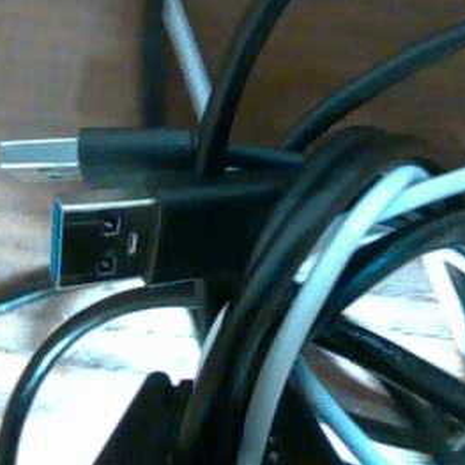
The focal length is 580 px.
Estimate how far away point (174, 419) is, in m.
0.080
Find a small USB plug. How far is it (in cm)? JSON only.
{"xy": [105, 220], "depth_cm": 8.5}
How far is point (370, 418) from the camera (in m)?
0.128
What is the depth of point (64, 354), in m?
0.126
